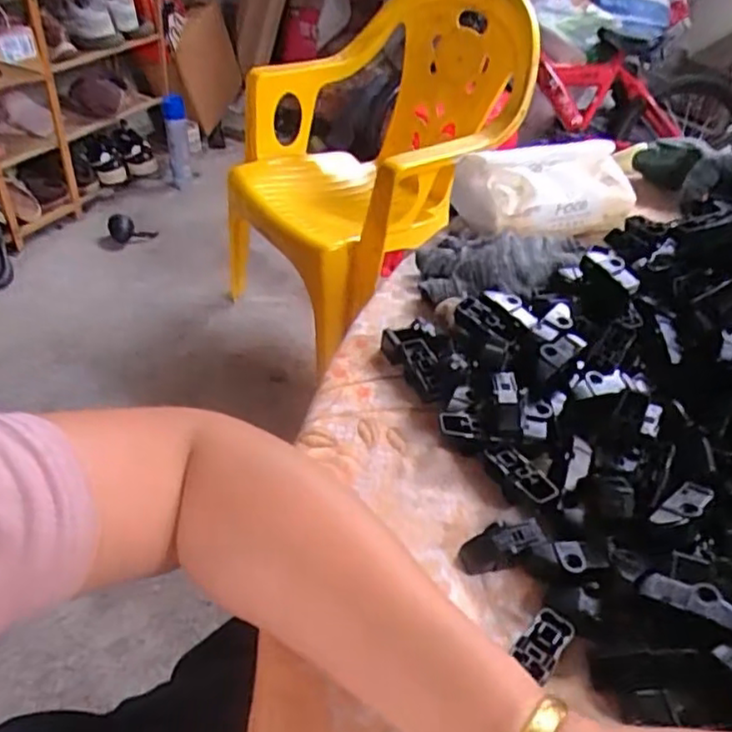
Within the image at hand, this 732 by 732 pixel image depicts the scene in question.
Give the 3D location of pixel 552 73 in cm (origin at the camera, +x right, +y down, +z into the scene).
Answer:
(55.9, -87.6, 195.6)

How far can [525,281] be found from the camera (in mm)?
491

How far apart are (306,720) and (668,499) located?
0.682ft

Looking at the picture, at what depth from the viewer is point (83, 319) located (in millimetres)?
1622

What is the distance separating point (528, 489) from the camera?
0.35 meters

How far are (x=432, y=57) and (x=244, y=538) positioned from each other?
4.530 ft

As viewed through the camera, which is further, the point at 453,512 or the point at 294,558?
the point at 453,512

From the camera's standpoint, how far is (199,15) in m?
1.80

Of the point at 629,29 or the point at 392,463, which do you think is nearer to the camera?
the point at 392,463

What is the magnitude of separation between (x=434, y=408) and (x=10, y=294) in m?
1.50

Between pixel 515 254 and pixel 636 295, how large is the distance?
96 mm

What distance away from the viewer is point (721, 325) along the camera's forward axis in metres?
0.43

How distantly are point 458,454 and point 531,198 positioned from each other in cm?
26.4

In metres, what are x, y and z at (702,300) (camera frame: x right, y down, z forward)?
(0.229, -0.045, 0.445)

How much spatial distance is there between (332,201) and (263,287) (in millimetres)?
405

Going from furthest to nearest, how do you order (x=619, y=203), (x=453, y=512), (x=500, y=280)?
(x=619, y=203), (x=500, y=280), (x=453, y=512)

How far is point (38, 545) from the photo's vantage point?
0.812ft

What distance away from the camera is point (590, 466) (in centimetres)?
36.9

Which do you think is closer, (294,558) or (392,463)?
(294,558)

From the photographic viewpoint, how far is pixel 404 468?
0.38m

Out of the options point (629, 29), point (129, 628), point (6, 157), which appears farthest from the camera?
point (629, 29)

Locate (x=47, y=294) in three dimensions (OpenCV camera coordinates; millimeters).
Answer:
(-790, -177, 1620)

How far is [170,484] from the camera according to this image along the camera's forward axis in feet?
0.98
